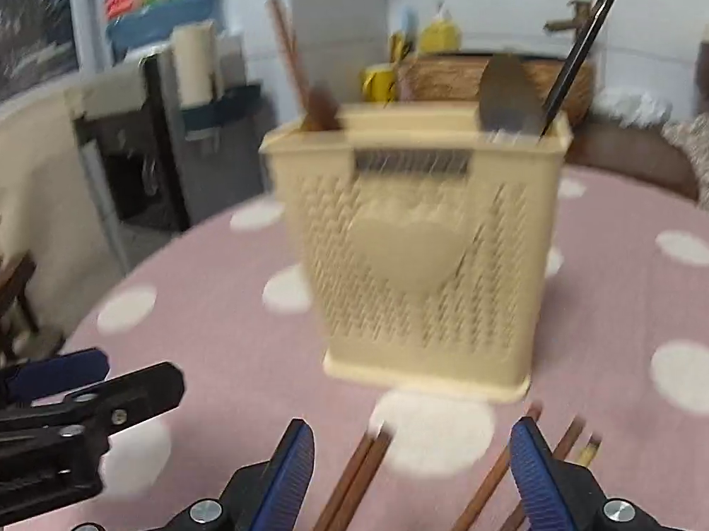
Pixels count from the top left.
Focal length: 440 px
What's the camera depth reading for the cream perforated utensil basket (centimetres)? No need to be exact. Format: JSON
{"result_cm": 21}
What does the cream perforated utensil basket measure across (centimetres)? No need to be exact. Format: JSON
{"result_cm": 13}
